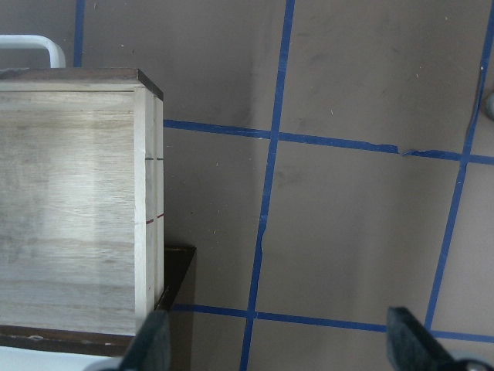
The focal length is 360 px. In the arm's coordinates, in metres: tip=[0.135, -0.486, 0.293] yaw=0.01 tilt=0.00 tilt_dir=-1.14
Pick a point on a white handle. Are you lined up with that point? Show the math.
White handle: pixel (9, 42)
Where the gripper would land: (259, 207)
Error right in the picture ≈ -0.203 m
Error up in the picture ≈ 0.167 m
Picture right, in the arm's axes = (cos(yaw), sin(yaw)) = (cos(0.01), sin(0.01)) = (1.000, 0.010)
Picture up, in the arm's axes = (-sin(yaw), cos(yaw)) = (-0.010, 1.000)
Move = error right * picture right + error up * picture up = -0.203 * (1.000, 0.010) + 0.167 * (-0.010, 1.000) = (-0.205, 0.165) m
New position = tip + move = (0.135, -0.486) + (-0.205, 0.165) = (-0.070, -0.321) m
Distance to move = sqrt((-0.205)^2 + 0.165^2) = 0.263 m
Lined up (within 0.02 m)? 0.263 >= 0.02, so no
